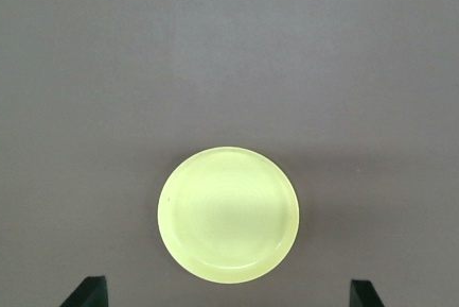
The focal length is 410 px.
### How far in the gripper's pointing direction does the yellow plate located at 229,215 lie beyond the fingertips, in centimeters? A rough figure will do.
38 centimeters

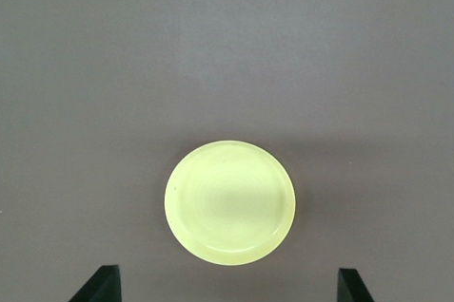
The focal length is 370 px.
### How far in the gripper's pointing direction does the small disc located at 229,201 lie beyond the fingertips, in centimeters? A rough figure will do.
37 centimeters

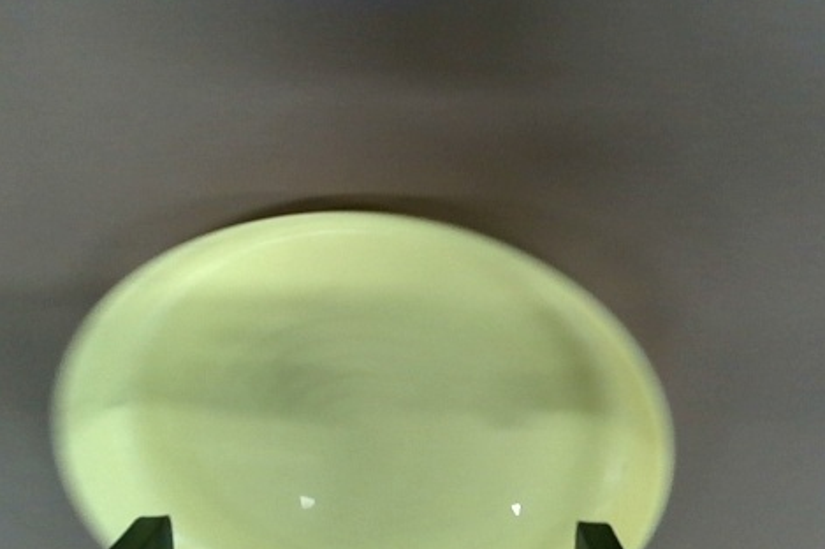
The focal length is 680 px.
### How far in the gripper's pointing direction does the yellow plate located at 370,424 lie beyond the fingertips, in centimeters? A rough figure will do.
6 centimeters

